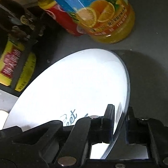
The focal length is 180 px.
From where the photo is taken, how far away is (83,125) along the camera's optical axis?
91 millimetres

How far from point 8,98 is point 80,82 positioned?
0.265m

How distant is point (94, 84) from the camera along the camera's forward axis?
0.628 feet

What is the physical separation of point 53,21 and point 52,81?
16.7cm

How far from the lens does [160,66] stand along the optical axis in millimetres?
217

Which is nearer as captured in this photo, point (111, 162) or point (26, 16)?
point (111, 162)

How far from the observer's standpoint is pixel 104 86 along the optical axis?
179 mm

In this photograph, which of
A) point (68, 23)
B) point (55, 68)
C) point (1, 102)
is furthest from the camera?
point (1, 102)

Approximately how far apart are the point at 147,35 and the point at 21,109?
210mm

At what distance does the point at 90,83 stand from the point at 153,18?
0.147m

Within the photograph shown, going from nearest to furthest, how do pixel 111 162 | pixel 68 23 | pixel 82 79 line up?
pixel 111 162, pixel 82 79, pixel 68 23

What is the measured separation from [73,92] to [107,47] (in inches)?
4.23

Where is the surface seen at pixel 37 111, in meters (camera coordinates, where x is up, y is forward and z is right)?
(-0.037, 0.231, -0.063)

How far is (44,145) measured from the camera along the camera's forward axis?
72 millimetres

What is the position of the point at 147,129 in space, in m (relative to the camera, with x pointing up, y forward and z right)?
(-0.026, 0.091, 0.034)

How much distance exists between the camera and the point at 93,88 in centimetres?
19.2

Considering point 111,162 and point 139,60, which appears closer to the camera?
point 111,162

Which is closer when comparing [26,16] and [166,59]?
[166,59]

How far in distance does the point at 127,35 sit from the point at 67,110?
5.63 inches

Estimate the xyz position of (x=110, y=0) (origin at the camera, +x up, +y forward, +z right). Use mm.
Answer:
(102, 201, 29)

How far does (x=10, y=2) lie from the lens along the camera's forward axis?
0.944 ft

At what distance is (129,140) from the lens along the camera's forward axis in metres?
0.098

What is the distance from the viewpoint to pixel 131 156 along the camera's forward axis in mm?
202
